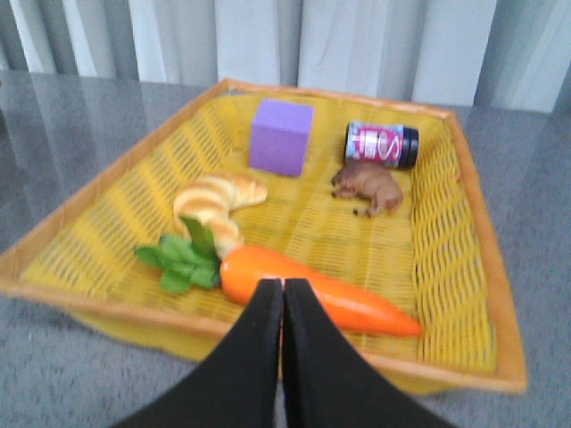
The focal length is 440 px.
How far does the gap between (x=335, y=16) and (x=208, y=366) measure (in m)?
0.64

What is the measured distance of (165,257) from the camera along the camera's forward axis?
0.32 meters

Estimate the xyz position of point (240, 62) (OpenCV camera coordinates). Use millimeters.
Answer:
(-67, -223, 697)

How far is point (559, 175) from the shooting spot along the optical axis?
520 millimetres

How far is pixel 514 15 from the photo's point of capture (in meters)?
0.62

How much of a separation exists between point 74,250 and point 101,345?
68 mm

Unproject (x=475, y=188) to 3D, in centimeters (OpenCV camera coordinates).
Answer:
(15.8, -1.2, 36.3)

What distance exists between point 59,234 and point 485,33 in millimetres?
606

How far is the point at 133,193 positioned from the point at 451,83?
525 mm

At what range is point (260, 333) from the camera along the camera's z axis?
0.275 feet

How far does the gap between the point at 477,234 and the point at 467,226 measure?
0.071 ft

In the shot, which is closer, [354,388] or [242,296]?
[354,388]

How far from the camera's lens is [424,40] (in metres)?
0.65

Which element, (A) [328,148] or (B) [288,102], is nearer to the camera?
(B) [288,102]

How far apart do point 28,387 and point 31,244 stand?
3.56 inches

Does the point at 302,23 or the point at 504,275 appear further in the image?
the point at 302,23

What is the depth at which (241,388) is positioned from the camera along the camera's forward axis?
0.07m

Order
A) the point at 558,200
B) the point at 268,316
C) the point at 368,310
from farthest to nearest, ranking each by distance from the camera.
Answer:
1. the point at 558,200
2. the point at 368,310
3. the point at 268,316

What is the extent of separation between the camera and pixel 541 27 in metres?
0.61

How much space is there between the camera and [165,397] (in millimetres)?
63

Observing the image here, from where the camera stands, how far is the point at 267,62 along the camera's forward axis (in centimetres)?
69.0

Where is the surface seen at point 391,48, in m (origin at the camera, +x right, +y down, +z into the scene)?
(0.167, -0.239, 0.681)

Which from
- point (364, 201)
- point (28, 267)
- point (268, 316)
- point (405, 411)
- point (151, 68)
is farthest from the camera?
point (151, 68)
